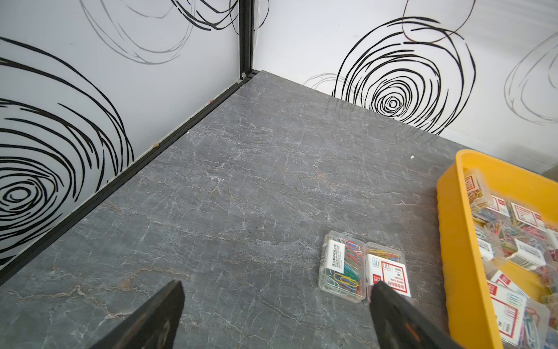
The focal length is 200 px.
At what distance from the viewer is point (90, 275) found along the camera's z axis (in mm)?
214

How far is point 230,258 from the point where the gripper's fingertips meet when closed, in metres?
0.168

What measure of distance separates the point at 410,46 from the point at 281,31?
0.321m

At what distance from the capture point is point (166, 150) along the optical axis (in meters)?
0.338

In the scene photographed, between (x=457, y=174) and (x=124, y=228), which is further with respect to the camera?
(x=457, y=174)

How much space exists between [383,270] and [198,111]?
19.11 inches

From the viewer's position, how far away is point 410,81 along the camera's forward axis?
0.490 metres

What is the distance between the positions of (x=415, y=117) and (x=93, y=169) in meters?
0.721

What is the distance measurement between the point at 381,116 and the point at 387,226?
0.316m

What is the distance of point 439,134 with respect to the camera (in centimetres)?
53.2

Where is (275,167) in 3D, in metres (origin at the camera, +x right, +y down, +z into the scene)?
(-0.003, -0.016, 0.351)

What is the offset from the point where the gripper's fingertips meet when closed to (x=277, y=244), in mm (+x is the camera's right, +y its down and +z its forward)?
(0, 36, 170)

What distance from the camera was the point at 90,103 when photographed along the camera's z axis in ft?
0.912

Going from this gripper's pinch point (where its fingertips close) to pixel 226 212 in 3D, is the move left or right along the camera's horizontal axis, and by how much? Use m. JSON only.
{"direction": "left", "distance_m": 0.073}

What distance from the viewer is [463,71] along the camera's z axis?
0.442 m

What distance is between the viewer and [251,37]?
554 millimetres

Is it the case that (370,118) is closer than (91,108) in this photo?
No

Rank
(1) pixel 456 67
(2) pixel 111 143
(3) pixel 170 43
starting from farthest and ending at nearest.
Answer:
(1) pixel 456 67
(3) pixel 170 43
(2) pixel 111 143

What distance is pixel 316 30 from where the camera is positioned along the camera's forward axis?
19.85 inches

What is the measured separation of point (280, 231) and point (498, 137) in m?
0.608

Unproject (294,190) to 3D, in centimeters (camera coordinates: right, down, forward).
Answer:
(2.9, 2.2, 32.6)

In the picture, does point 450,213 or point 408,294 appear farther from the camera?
point 450,213

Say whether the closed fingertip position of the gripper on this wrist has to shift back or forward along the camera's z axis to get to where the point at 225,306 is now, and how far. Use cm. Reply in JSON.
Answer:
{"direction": "forward", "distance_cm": 12.0}

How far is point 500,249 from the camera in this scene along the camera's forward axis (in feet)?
0.939

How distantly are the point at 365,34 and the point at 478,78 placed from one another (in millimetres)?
266

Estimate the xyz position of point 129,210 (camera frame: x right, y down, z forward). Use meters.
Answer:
(-0.201, 0.043, 0.265)

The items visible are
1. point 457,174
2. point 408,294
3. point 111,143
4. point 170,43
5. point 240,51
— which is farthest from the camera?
point 240,51
